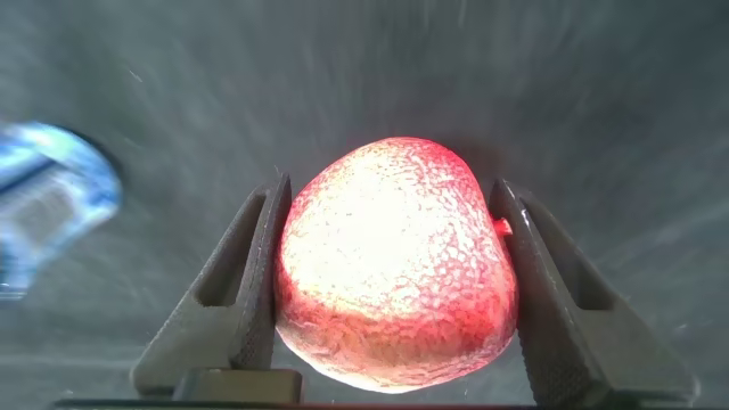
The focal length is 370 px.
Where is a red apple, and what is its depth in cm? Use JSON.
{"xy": [395, 286], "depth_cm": 7.9}
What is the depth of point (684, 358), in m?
0.220
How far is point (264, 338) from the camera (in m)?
0.083
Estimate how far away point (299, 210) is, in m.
0.098
